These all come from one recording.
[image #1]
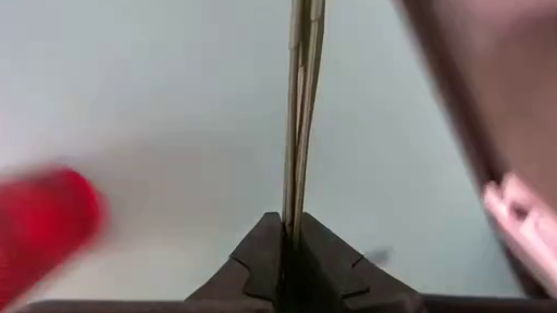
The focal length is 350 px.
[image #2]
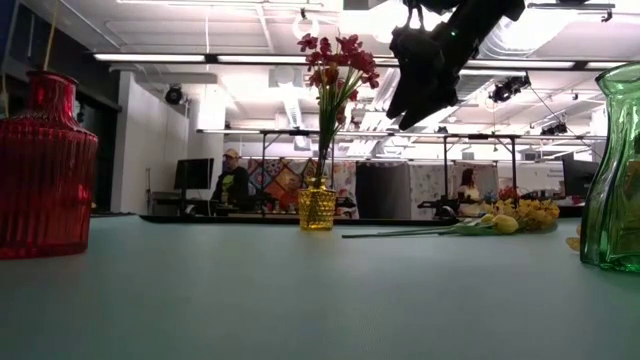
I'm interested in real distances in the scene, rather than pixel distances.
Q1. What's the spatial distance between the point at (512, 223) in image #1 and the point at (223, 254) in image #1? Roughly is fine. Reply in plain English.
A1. Measured in 3D, the distance from the point at (512, 223) in image #1 to the point at (223, 254) in image #1 is 0.18 m.

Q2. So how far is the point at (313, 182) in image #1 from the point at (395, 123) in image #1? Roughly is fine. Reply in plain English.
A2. Going straight from the point at (313, 182) in image #1 to the point at (395, 123) in image #1 covers 0.06 m.

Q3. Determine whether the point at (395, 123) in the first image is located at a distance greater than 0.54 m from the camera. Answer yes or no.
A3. No.

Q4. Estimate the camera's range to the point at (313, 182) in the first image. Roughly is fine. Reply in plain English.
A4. From the look of it, the point at (313, 182) in the first image is 0.22 m from the camera.

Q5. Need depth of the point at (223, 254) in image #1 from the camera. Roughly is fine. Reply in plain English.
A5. The point at (223, 254) in image #1 lies at roughly 0.22 m from the camera.

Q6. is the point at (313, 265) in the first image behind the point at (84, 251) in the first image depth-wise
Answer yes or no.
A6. No.

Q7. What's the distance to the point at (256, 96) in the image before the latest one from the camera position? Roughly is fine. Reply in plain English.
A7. The image puts the point at (256, 96) in the image before the latest one at a depth of 0.21 m.

